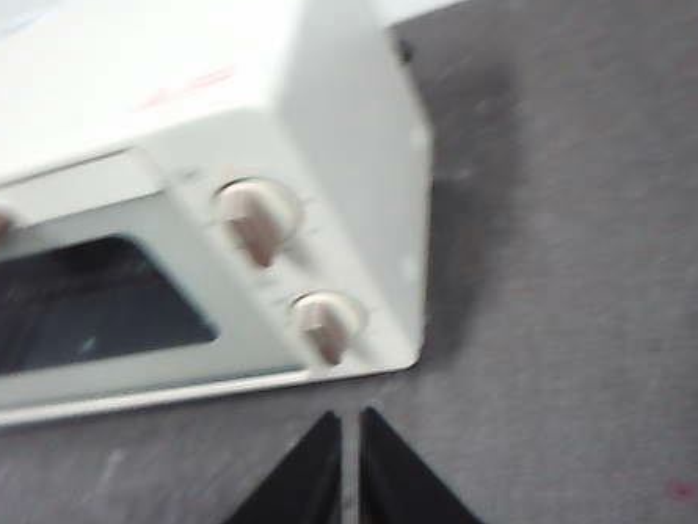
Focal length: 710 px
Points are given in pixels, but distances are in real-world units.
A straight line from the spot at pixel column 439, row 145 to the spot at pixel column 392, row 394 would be 8.9 in long.
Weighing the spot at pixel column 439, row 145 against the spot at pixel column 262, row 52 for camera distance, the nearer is the spot at pixel column 262, row 52.
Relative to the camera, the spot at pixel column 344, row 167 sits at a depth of 12.4 in.
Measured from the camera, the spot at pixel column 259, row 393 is 17.3 in away.
